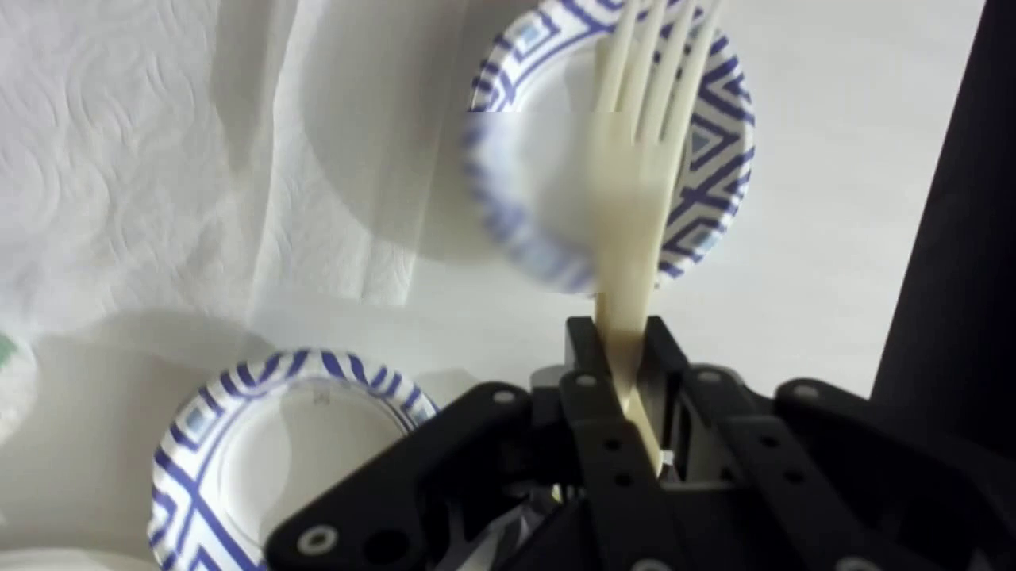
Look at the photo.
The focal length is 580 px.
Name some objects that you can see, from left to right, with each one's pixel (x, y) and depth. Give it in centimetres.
white paper towel: [200, 157], 27.4 cm
blue patterned paper plate: [257, 443], 30.6 cm
blue patterned paper plate: [527, 65], 27.9 cm

